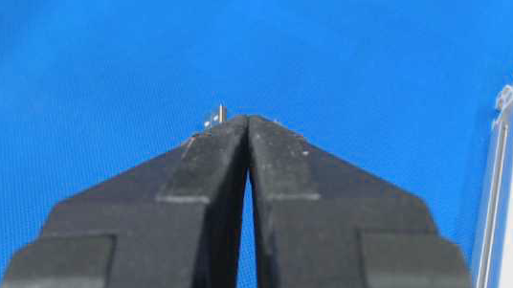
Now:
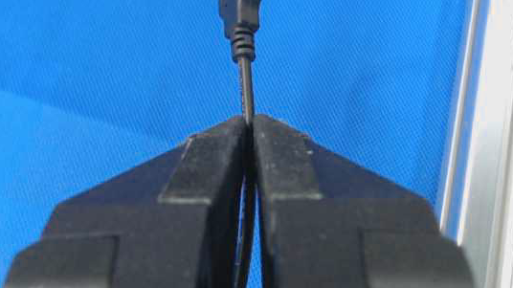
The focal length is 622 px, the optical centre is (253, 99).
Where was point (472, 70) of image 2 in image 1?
out of view
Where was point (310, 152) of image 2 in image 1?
on the gripper
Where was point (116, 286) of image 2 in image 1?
on the gripper
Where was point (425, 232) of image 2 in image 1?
on the gripper
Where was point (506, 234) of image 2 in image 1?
out of view
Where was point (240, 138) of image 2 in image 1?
on the gripper
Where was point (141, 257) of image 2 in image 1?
on the gripper
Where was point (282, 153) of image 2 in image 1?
on the gripper
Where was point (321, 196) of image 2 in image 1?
on the gripper
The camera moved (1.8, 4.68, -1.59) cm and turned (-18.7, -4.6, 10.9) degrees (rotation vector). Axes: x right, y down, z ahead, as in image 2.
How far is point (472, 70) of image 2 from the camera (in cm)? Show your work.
In image 1: out of view, so can't triangulate
Estimated depth ≈ 22.7 cm
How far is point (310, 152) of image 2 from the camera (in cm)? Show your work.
In image 1: it moves with the camera, so can't triangulate
Estimated depth ≈ 12.1 cm
